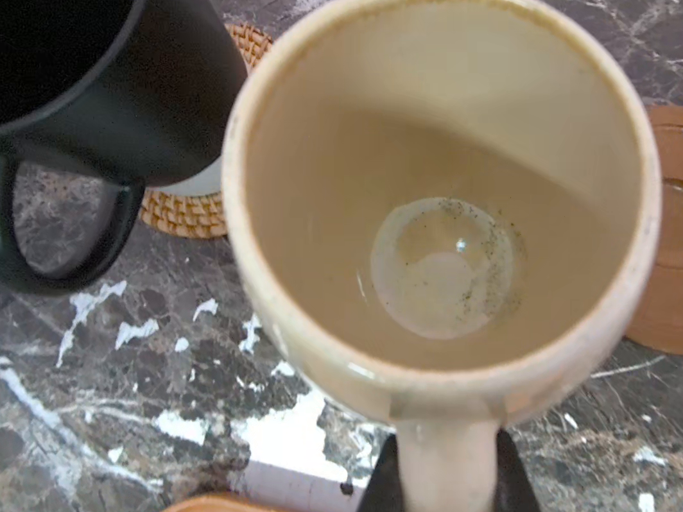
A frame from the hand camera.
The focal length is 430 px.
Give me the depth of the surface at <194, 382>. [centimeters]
Roughly 22.8 centimeters from the viewpoint.
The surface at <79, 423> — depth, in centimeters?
24.0 centimeters or so.
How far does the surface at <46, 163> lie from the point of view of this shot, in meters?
0.149 meters, roughly.
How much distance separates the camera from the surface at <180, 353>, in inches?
I'd estimate 9.1 inches.
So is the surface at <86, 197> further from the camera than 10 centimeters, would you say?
yep
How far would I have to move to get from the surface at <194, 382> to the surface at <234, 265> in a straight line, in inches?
I get 2.1 inches.
